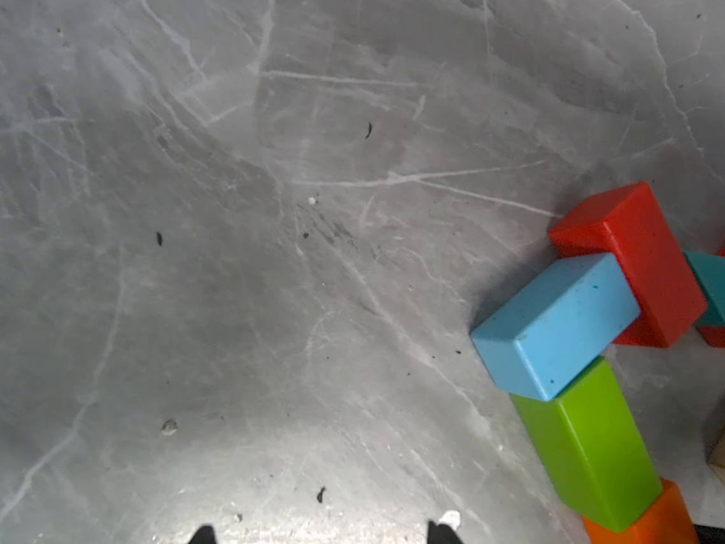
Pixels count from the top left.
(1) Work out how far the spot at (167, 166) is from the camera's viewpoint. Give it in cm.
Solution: around 15.0 centimetres
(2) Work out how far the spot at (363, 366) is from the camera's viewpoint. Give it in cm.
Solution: around 16.8 centimetres
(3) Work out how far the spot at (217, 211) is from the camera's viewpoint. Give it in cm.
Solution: around 15.4 centimetres
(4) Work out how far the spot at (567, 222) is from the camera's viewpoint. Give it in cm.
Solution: around 19.8 centimetres
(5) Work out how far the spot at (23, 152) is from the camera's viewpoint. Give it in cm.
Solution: around 13.5 centimetres
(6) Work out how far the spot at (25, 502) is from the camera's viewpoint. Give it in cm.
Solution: around 12.6 centimetres
